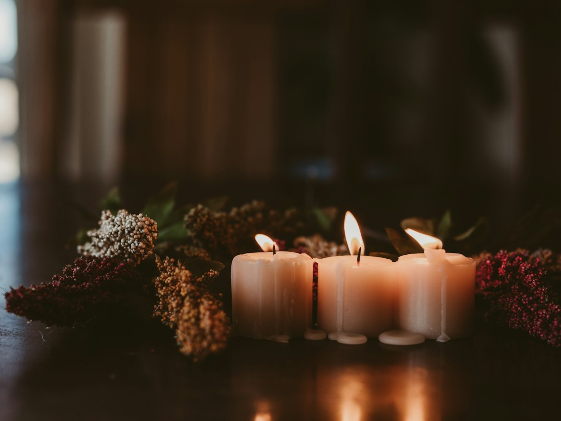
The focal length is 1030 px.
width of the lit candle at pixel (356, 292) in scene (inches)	1.9
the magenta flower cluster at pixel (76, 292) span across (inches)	1.4
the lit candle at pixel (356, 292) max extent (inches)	3.1
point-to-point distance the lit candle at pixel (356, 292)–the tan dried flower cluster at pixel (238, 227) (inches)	5.0
